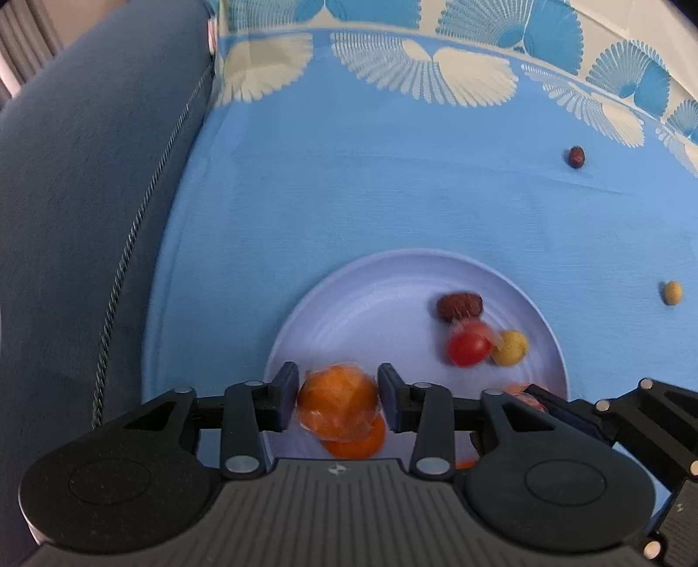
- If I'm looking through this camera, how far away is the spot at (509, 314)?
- About 202 mm.
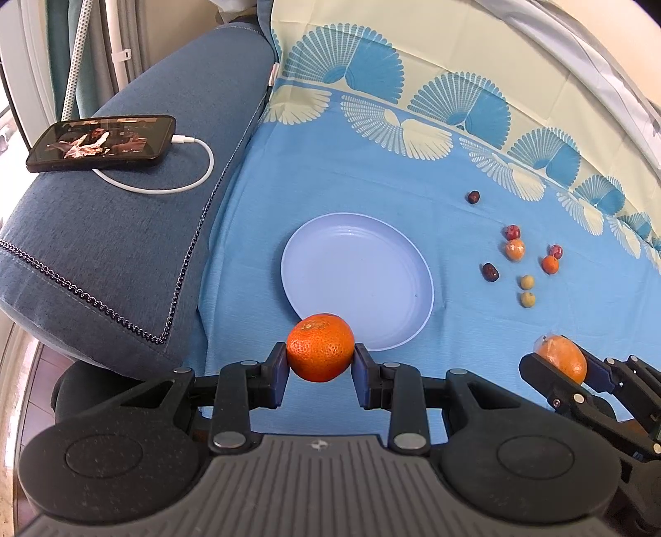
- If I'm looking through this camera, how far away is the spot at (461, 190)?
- About 548 mm.
